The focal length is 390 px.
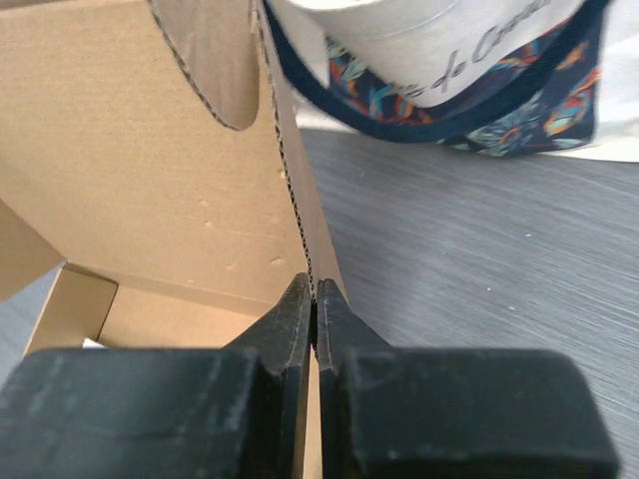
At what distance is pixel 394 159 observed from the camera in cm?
37.2

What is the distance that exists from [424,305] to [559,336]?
0.327 feet

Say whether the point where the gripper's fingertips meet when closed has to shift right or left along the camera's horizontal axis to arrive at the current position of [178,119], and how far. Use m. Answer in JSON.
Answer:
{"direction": "left", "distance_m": 0.053}

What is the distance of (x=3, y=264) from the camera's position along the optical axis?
0.281 meters

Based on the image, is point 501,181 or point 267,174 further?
point 501,181

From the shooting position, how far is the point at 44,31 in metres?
0.137

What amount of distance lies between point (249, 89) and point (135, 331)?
32.9 centimetres

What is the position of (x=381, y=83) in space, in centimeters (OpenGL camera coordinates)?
(5.0, 12.7, -31.8)

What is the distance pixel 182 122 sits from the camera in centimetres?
15.4

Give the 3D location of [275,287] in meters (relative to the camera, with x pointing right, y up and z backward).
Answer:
(-0.030, -0.032, -0.253)

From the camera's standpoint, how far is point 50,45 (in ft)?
0.463

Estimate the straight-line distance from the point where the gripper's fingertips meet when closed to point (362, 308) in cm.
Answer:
18.6

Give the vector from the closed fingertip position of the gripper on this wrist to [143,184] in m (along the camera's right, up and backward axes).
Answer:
(-0.089, 0.046, -0.051)

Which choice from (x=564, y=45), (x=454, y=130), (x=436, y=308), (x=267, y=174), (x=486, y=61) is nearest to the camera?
(x=267, y=174)

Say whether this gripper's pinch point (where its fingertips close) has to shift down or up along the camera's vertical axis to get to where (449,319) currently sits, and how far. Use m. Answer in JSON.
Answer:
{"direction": "down", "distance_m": 0.046}

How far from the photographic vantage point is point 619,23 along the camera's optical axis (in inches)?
9.00

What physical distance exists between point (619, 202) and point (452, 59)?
0.716 ft

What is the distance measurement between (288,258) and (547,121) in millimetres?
224

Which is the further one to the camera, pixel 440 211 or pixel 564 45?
pixel 440 211

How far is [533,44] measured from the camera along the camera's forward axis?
0.744 ft

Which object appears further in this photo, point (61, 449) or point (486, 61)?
point (486, 61)

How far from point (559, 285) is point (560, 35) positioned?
18.9 centimetres

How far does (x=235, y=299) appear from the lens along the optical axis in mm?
302

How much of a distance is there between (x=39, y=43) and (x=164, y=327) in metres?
0.263

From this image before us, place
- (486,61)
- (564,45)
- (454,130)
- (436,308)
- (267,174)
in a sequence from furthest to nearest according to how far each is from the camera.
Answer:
(436,308), (454,130), (486,61), (564,45), (267,174)

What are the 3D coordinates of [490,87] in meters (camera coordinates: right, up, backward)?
(0.104, 0.093, -0.237)

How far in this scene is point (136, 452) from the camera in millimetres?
29
